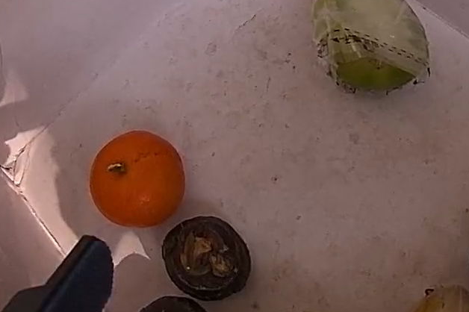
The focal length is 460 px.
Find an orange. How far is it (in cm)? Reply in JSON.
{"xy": [137, 178], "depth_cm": 18.5}
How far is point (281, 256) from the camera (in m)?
0.202
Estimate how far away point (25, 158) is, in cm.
22.4
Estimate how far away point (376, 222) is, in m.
0.208
